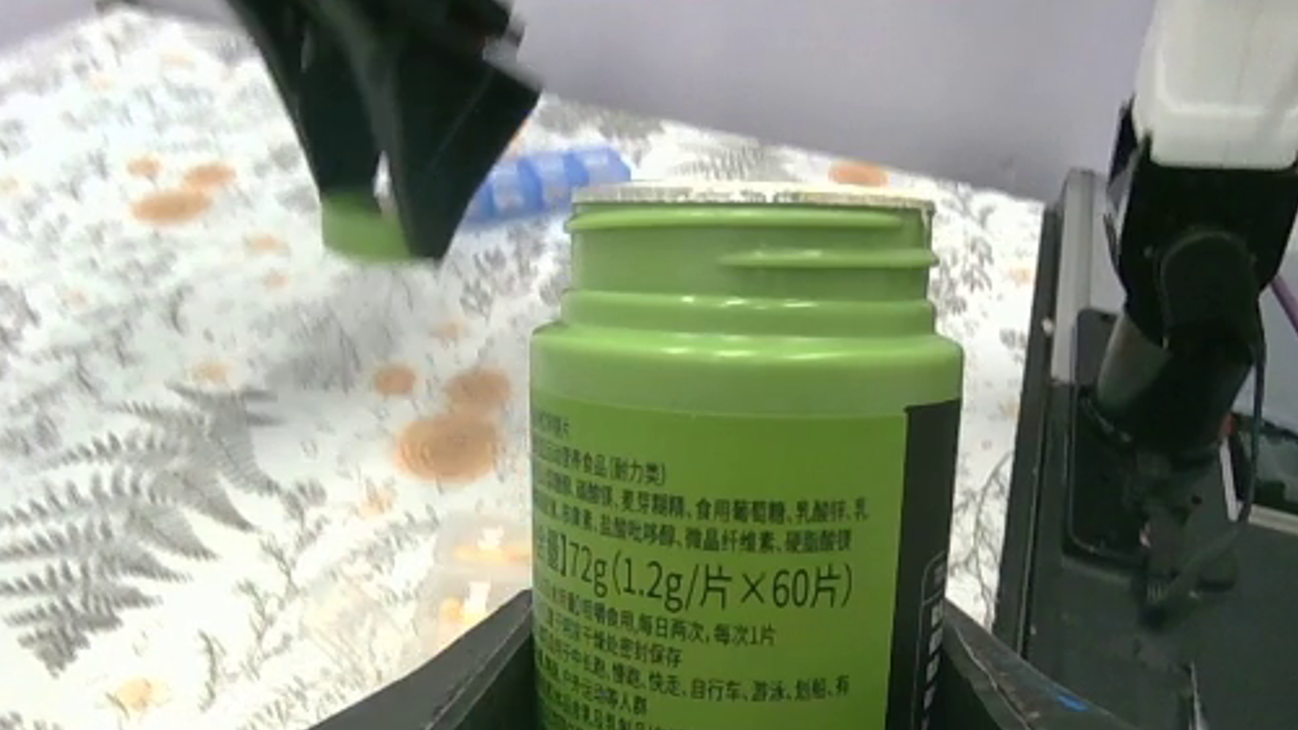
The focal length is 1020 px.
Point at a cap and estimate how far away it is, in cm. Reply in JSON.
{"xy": [367, 227], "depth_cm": 39.5}
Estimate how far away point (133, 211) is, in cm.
54.9
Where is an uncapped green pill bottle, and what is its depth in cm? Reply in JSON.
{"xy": [730, 640], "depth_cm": 10.0}
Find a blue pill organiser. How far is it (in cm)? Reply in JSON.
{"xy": [549, 185], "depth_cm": 58.7}
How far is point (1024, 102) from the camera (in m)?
0.681
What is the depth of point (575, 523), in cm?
10.5
